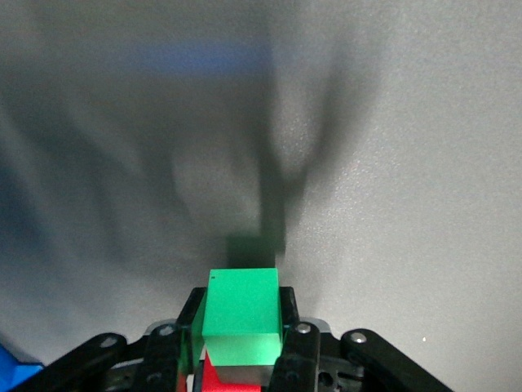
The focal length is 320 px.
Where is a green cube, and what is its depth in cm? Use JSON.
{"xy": [241, 324], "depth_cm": 13.5}
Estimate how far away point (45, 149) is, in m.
0.136
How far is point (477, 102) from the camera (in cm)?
11.5
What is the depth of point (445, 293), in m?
0.181
